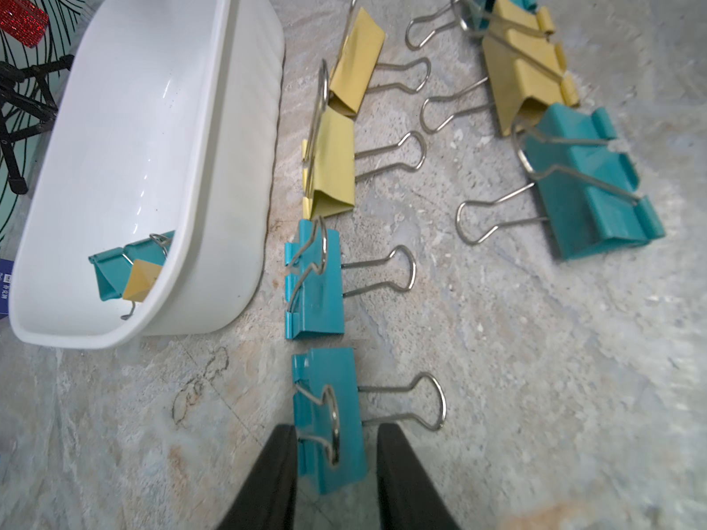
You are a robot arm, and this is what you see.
(1) How much more remote from the camera is the box near (233, 184) than the surface at (602, 412)? Measure in metres. Format: JSON
Solution: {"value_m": 0.042}
(2) How much more remote from the camera is the surface at (174, 402) than the teal clip near (324, 380)? Measure in metres. Format: JSON
Solution: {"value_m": 0.061}
(3) How much more remote from the camera is the surface at (121, 119) than the surface at (461, 144)? Measure in metres. Format: JSON
Solution: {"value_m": 0.094}
(4) How much more remote from the camera is the surface at (129, 382) than the surface at (163, 494)? Measure in metres. Format: JSON
Solution: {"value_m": 0.035}
(5) i need the depth for the surface at (341, 189)
Measure in metres. Format: JSON
Solution: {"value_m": 0.149}
(6) what's the real distance the surface at (461, 144) to the box near (233, 184)
Measure in metres. Format: JSON
Solution: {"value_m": 0.113}
